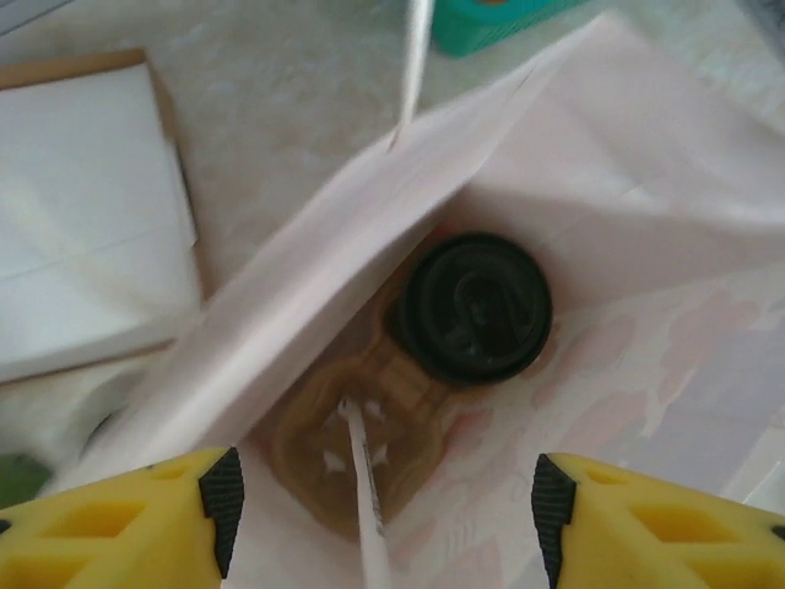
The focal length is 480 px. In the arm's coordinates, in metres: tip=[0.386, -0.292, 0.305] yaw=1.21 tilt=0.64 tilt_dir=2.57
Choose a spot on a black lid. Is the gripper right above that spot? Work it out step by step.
Black lid: pixel (472, 308)
Spot straight below the gripper: (332, 403)
Gap right in the image ≈ 0.071 m
Gap up in the image ≈ 0.057 m
Image right, in the arm's axes = (cos(yaw), sin(yaw)) = (cos(1.21), sin(1.21)) = (0.353, 0.936)
Image up, in the arm's axes = (-sin(yaw), cos(yaw)) = (-0.936, 0.353)
Move = gap right × image right + gap up × image up = 0.071 × (0.353, 0.936) + 0.057 × (-0.936, 0.353) = (-0.028, 0.087) m
Goal = tip + move = (0.386, -0.292) + (-0.028, 0.087) = (0.358, -0.205) m
Length of the move = √((-0.028)² + 0.087²) = 0.091 m
Lined up (within 0.02 m)? 0.091 ≥ 0.02, so no
